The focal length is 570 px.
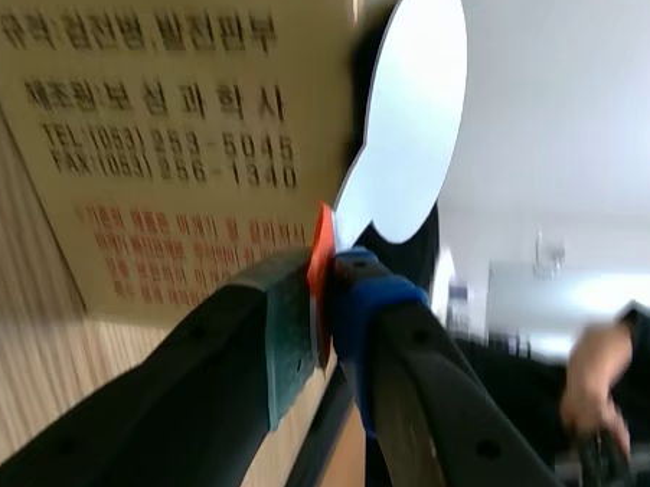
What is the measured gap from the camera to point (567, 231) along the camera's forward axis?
2385 mm

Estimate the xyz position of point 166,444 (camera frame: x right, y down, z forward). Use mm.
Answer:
(-19, 24, 69)

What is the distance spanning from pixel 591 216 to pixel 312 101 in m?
2.402

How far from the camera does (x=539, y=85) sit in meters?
1.578

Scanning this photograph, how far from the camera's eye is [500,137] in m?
1.883

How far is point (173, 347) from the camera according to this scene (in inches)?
3.23

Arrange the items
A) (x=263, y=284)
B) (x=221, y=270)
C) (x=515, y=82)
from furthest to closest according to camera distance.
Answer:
(x=515, y=82)
(x=221, y=270)
(x=263, y=284)

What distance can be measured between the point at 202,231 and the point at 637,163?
2003 millimetres

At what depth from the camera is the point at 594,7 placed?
1.262m

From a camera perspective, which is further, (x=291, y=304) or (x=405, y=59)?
(x=405, y=59)

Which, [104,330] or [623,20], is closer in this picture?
[104,330]

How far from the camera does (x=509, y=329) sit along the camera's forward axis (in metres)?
2.423

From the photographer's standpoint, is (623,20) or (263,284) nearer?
(263,284)

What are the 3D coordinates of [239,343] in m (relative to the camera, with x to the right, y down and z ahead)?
(-0.013, 0.015, 0.087)

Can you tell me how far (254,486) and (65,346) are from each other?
22.4cm

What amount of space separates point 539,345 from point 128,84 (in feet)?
8.107

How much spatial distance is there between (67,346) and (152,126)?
0.092m

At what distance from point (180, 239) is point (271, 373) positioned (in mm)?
85

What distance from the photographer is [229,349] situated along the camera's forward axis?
0.084 meters

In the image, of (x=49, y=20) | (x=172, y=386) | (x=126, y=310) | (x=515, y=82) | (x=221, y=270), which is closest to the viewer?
(x=172, y=386)

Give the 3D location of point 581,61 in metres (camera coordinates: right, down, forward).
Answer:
(0.679, -0.484, 1.438)

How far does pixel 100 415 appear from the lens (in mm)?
67

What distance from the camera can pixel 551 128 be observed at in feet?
5.761
